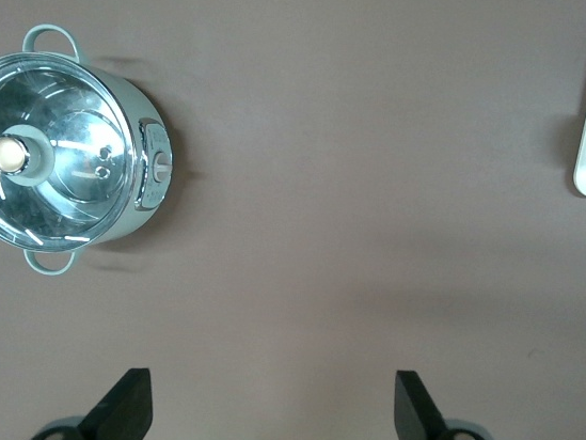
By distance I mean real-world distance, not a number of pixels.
Find the distance between point column 231, row 237 and point column 359, row 53.
Answer:
12.9 inches
Find the distance between point column 418, row 6 and point column 329, row 159.
Answer:
9.6 inches
Find the distance between point column 383, row 193 and point column 235, row 87.
Answer:
10.6 inches
whats closer to the camera point column 329, row 159 or point column 415, row 428
Answer:
Point column 415, row 428
What's the distance from my viewpoint to point column 383, row 193?
Answer:
24.3 inches
Estimate the camera's range to point column 231, row 237.
Answer:
25.3 inches
Does point column 235, row 87 fall at a range of less than 11 inches from the camera? Write 1 for yes and 0 for no.
Answer:
0
